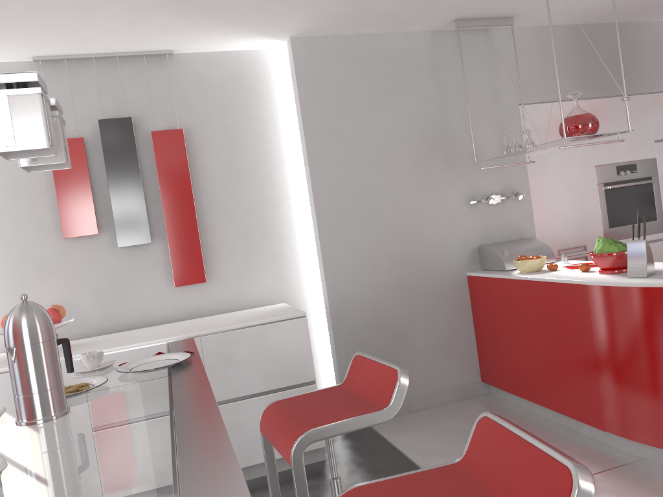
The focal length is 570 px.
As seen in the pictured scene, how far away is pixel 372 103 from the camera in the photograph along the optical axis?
12.8ft

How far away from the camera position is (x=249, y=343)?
318cm

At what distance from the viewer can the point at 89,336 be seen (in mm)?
3577

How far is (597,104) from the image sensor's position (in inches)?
174

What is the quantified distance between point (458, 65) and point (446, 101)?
282mm

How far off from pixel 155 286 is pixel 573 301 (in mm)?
2501

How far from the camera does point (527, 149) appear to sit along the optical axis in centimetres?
334

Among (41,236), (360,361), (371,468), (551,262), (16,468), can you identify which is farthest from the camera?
(551,262)

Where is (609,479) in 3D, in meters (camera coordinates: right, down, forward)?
(1.28, 1.07, 2.65)

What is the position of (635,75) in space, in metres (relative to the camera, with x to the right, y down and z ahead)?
(2.39, -1.36, 4.52)

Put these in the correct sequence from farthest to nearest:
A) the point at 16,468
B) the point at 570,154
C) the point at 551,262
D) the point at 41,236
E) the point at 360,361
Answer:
1. the point at 570,154
2. the point at 551,262
3. the point at 41,236
4. the point at 360,361
5. the point at 16,468

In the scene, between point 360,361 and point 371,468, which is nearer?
point 360,361

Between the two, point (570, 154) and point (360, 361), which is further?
point (570, 154)

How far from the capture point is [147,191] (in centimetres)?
368

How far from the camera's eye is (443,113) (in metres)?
4.05

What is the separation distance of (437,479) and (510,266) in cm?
275

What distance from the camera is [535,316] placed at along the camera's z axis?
3.38 metres

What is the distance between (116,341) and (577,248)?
131 inches

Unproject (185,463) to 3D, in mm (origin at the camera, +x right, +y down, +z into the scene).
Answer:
(-230, 339, 905)

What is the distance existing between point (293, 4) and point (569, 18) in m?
2.21

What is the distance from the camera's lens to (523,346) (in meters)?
3.55

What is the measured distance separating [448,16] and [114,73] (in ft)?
7.16

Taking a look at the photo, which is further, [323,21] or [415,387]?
[415,387]
